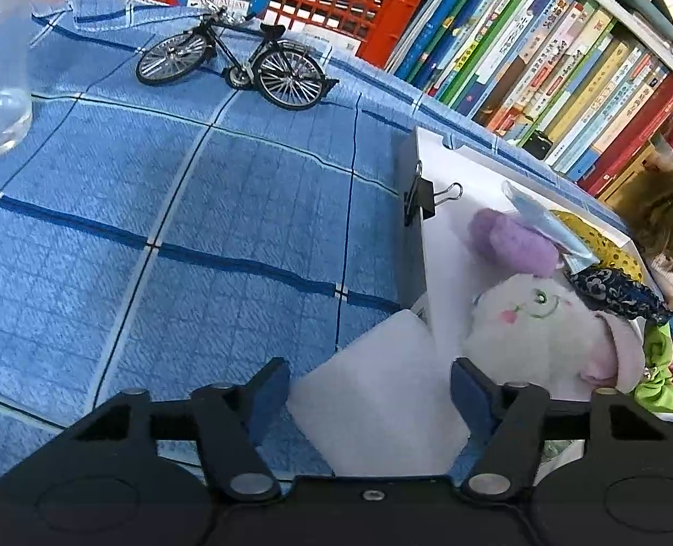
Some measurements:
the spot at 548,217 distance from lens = 0.224 meters
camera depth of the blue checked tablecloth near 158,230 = 0.204 meters
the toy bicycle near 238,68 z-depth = 0.303 meters
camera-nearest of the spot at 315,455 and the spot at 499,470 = The spot at 499,470
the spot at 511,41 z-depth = 0.367 meters
